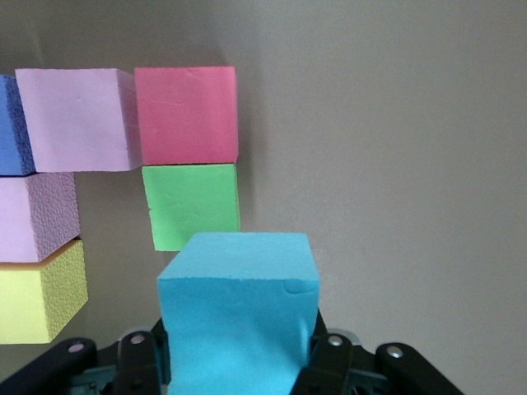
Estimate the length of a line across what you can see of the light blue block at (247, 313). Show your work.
Actual size ≈ 5.8 cm
Edges: (161, 313), (316, 313)
Size in the image = 316 - 161 = 155 px
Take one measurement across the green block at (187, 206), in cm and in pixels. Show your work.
Actual size ≈ 5.9 cm
Edges: (150, 209), (238, 203)
Size in the image = √((238 - 150)² + (209 - 203)²) = 88 px
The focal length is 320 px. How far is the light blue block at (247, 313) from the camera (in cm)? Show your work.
Depth = focal length × actual size / size in the image = 320 × 5.8 / 155 = 12.0 cm
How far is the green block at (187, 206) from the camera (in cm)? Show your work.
Depth = focal length × actual size / size in the image = 320 × 5.9 / 88 = 21.5 cm
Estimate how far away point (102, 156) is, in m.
0.20
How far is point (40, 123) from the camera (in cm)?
19.4
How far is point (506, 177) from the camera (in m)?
0.28
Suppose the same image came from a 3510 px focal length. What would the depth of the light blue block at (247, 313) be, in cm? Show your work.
Depth = focal length × actual size / size in the image = 3510 × 5.8 / 155 = 131.3 cm
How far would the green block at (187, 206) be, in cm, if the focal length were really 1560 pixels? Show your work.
Depth = focal length × actual size / size in the image = 1560 × 5.9 / 88 = 104.6 cm
